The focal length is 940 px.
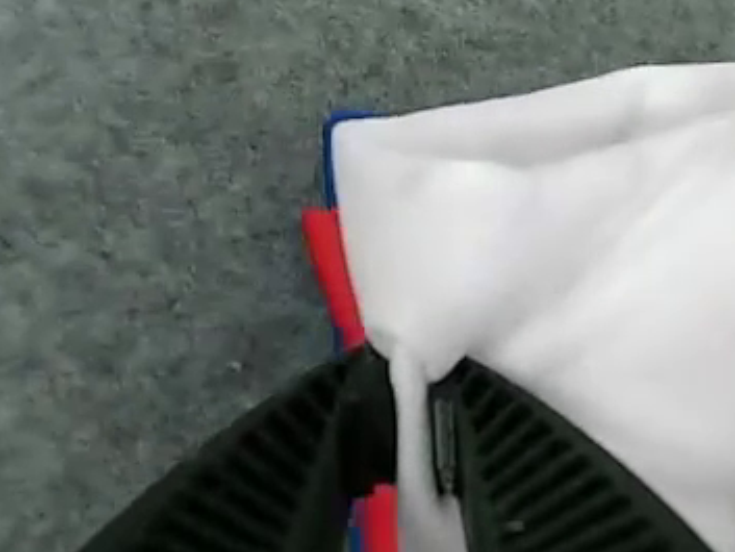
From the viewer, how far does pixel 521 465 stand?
0.103m

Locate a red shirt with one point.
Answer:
[334,282]

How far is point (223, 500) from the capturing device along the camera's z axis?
100 millimetres

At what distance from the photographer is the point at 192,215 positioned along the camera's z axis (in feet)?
0.815

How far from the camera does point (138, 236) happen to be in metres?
0.244

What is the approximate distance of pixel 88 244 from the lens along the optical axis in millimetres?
241
